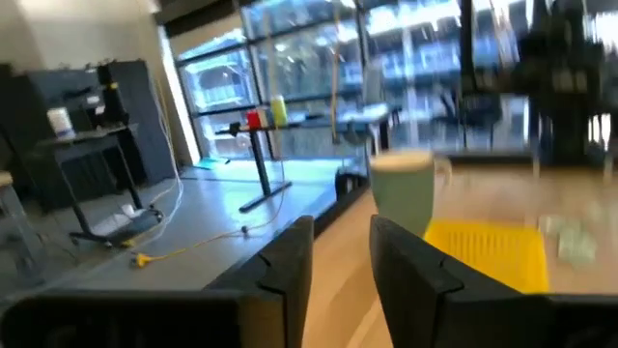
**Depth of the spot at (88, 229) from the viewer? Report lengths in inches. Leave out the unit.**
110

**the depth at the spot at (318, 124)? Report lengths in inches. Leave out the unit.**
82

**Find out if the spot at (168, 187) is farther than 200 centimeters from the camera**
yes

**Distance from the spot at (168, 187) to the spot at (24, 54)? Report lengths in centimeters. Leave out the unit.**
195

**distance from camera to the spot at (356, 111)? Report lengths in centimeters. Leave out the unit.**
229

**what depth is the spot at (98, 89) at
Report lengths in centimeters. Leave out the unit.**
324

